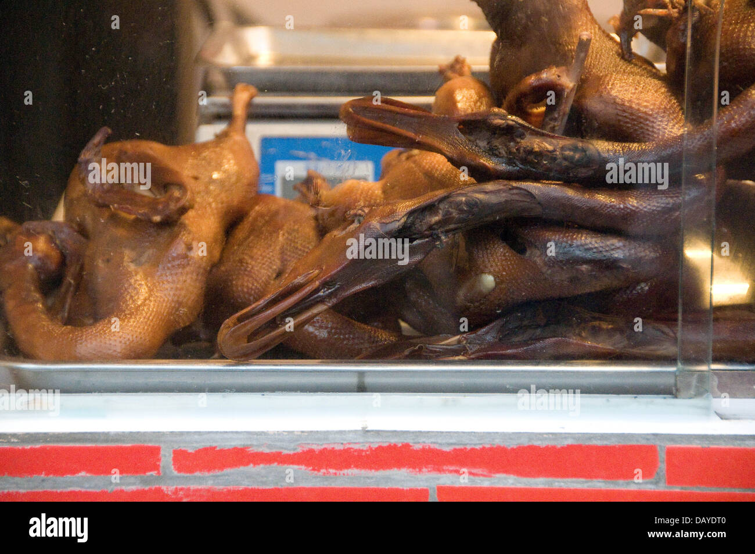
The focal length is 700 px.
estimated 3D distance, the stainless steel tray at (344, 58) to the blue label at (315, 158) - 0.086 metres
